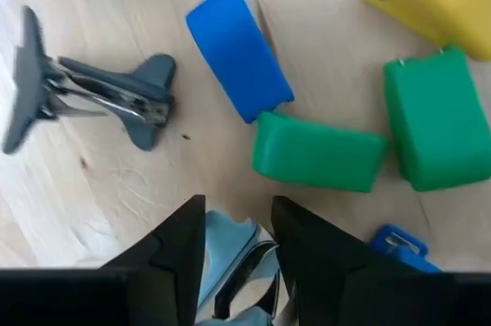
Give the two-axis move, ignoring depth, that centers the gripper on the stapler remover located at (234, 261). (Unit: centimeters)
left by 0.4; down by 1.5
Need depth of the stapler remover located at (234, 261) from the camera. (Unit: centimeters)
10.6
